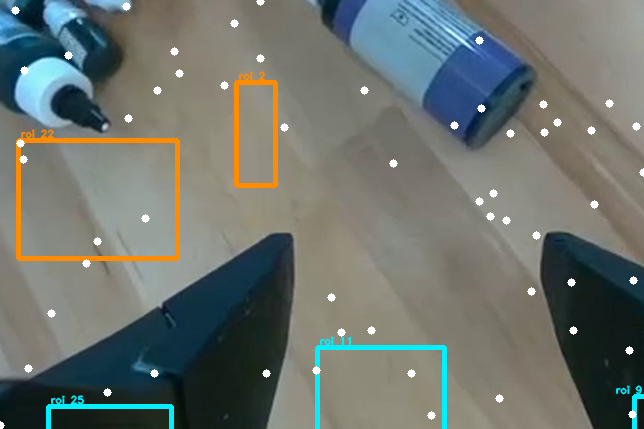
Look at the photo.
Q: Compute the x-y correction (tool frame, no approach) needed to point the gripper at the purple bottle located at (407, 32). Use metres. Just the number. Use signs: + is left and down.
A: [+0.001, -0.032]
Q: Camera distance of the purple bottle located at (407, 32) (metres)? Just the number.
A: 0.192
